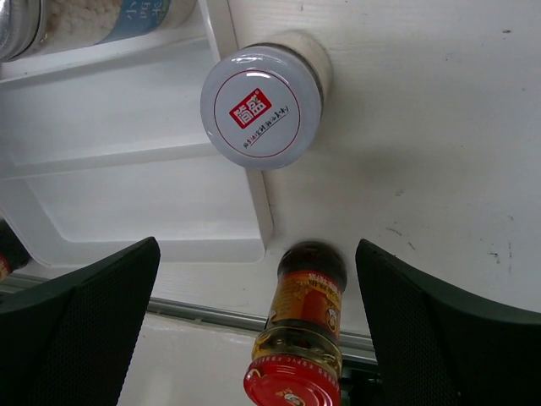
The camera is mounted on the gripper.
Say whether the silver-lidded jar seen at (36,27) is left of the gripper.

Yes.

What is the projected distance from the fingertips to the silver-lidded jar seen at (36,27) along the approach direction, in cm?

4.1 centimetres or so.

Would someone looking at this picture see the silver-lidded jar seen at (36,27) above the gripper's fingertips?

Yes.

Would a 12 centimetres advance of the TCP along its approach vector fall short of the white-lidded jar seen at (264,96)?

No.

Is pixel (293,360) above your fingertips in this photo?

No.

